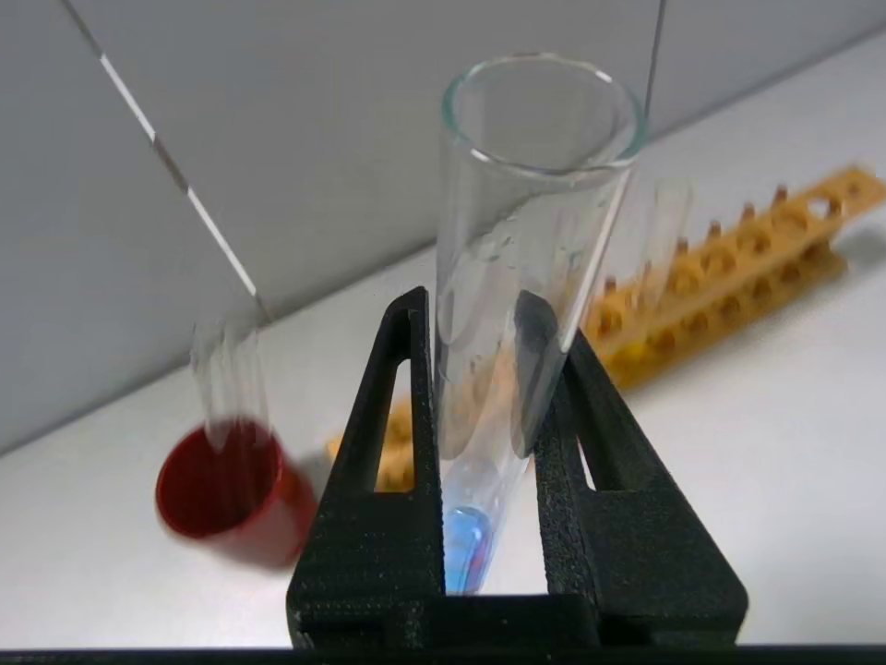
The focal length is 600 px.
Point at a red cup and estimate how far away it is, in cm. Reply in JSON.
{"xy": [233, 497], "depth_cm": 40.8}
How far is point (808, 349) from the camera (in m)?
0.434
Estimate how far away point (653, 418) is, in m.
0.425
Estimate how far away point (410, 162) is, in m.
0.489
